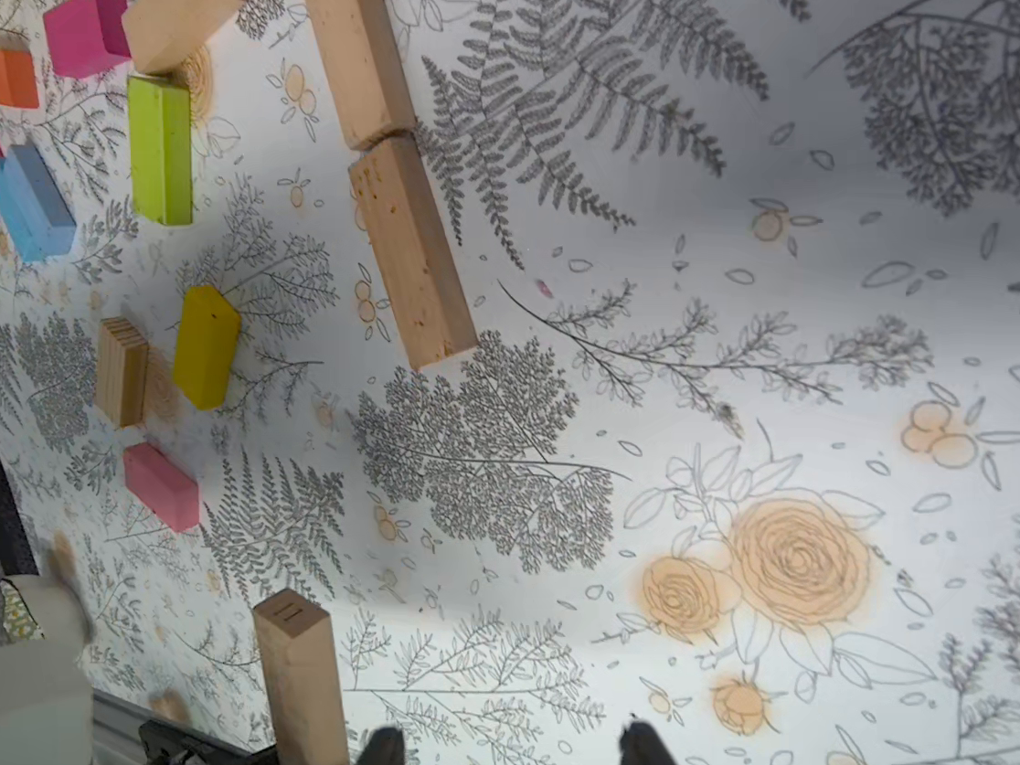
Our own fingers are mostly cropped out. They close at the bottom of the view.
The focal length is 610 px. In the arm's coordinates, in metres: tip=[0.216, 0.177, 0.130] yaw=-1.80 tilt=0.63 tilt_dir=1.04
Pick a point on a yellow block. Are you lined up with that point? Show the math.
Yellow block: pixel (206, 348)
Where the gripper would land if lowered straight down: (734, 486)
Offset right in the picture ≈ -0.265 m
Offset up in the picture ≈ 0.012 m
Picture right, in the arm's axes = (cos(yaw), sin(yaw)) = (cos(-1.80), sin(-1.80)) = (-0.227, -0.974)
Picture up, in the arm's axes = (-sin(yaw), cos(yaw)) = (0.974, -0.227)
Move = offset right × picture right + offset up × picture up = -0.265 × (-0.227, -0.974) + 0.012 × (0.974, -0.227) = (0.072, 0.255) m
New position = tip + move = (0.216, 0.177) + (0.072, 0.255) = (0.288, 0.432) m
Distance to move = √(0.072² + 0.255²) = 0.265 m
Lined up (within 0.02 m)? 0.265 ≥ 0.02, so no
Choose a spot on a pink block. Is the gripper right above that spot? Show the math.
Pink block: pixel (160, 485)
Where the gripper would land if lowered straight down: (734, 486)
Offset right in the picture ≈ -0.336 m
Offset up in the picture ≈ -0.077 m
Picture right, in the arm's axes = (cos(yaw), sin(yaw)) = (cos(-1.80), sin(-1.80)) = (-0.227, -0.974)
Picture up, in the arm's axes = (-sin(yaw), cos(yaw)) = (0.974, -0.227)
Move = offset right × picture right + offset up × picture up = -0.336 × (-0.227, -0.974) + (-0.077) × (0.974, -0.227) = (0.001, 0.345) m
New position = tip + move = (0.216, 0.177) + (0.001, 0.345) = (0.217, 0.522) m
Distance to move = √(0.001² + 0.345²) = 0.345 m
Lined up (within 0.02 m)? 0.345 ≥ 0.02, so no
